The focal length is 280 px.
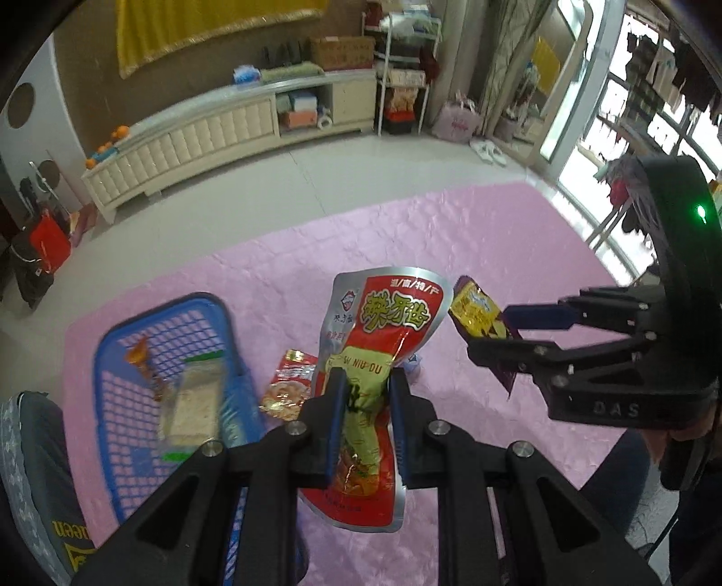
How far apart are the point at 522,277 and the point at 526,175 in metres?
1.499

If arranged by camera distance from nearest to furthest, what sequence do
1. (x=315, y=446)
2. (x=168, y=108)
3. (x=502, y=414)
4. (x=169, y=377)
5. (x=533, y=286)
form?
(x=315, y=446) → (x=169, y=377) → (x=502, y=414) → (x=533, y=286) → (x=168, y=108)

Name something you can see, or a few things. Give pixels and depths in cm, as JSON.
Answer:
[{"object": "red beef snack pouch", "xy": [379, 361], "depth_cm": 12.0}, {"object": "pink quilt", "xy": [270, 269], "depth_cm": 39.1}]

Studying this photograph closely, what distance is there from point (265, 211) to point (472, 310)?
1.086m

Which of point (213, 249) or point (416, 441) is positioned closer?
point (416, 441)

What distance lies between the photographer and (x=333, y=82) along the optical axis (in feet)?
3.577

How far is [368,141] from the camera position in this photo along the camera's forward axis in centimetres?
140.8

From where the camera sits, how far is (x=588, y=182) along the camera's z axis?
139.9 cm

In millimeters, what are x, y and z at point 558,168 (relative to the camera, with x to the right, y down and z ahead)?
(1286, -886, 1340)

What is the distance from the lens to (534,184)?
139.2 cm

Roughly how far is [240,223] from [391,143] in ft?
3.190

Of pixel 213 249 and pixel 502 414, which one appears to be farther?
pixel 213 249

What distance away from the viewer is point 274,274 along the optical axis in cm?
38.8

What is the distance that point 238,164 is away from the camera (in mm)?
1245

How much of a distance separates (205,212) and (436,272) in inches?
43.66

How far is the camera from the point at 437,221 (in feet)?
1.530

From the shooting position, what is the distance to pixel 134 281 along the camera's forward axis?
855mm

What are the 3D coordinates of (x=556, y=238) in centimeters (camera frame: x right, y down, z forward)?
(41.3, -13.7, 48.1)
